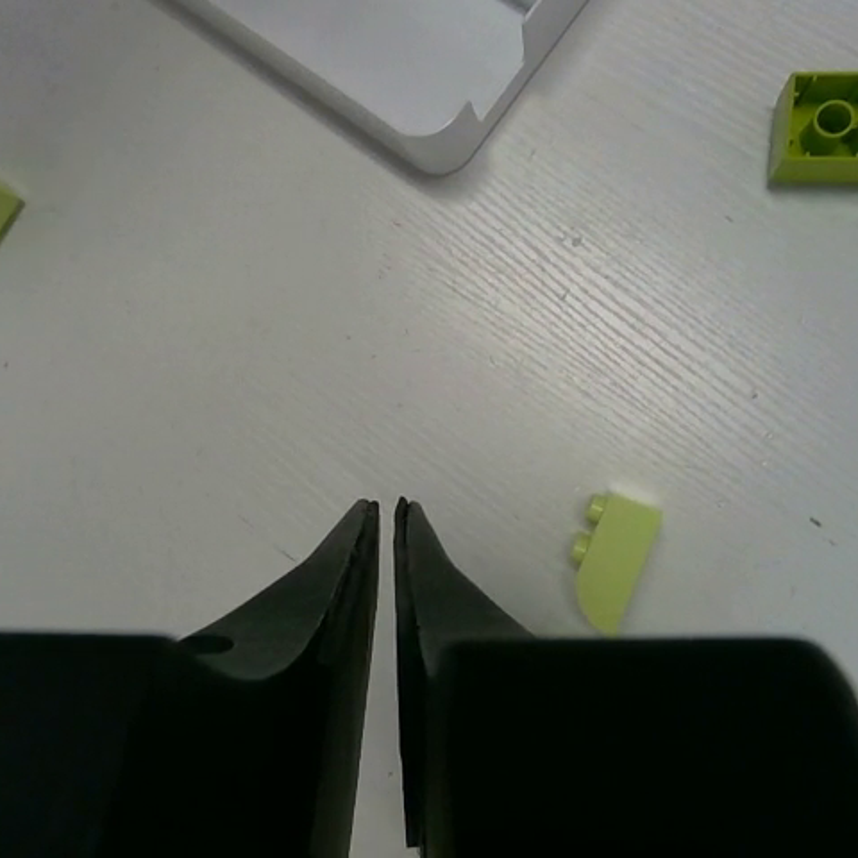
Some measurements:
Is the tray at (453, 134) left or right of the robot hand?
Right!

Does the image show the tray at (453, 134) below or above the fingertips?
In the image, the tray at (453, 134) is above the fingertips.

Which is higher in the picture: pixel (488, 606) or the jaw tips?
The jaw tips are higher in the picture.

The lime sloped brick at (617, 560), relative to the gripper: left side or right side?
Right for the lime sloped brick at (617, 560).

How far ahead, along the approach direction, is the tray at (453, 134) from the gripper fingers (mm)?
The tray at (453, 134) is 174mm ahead.

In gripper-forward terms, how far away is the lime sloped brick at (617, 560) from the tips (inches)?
1.6in along the approach axis.

